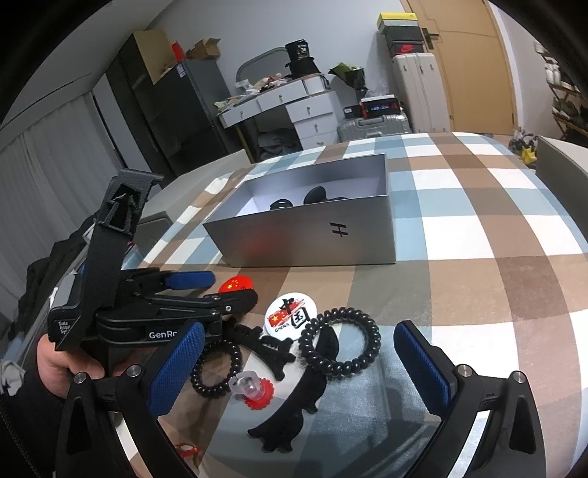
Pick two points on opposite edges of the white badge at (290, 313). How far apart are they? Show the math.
Actual span ~ 4.2 cm
Endpoints: (272, 336), (306, 295)
Span in the image = sqrt((306 - 272)**2 + (336 - 295)**2) = 53 px
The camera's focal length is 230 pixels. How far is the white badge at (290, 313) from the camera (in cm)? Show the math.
Distance from the camera = focal length * actual span / span in the image = 230 * 4.2 / 53 = 18.2 cm
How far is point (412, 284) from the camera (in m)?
0.158
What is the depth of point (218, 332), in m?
0.133
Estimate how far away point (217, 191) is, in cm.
54.5
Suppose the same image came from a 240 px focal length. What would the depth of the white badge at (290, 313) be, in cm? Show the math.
Distance from the camera = focal length * actual span / span in the image = 240 * 4.2 / 53 = 19.0 cm
